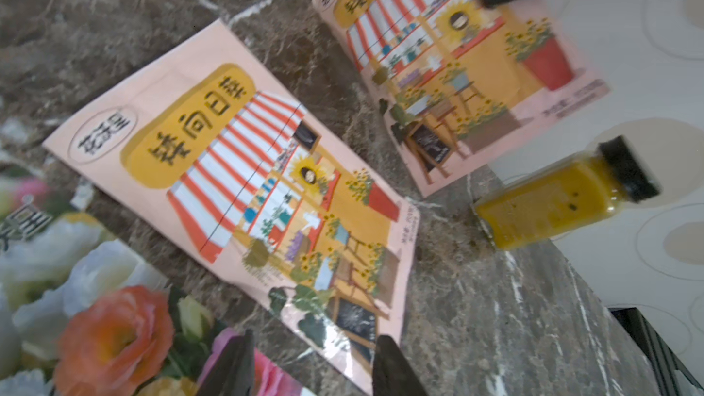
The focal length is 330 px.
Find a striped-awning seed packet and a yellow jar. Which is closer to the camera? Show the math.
Striped-awning seed packet: pixel (199, 142), depth: about 15.2 cm
Yellow jar: pixel (568, 197), depth: about 22.7 cm
Compare the depths: 15.2 < 22.7
Answer: striped-awning seed packet
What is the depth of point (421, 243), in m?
0.219
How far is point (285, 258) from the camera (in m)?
0.151
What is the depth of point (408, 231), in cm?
21.0
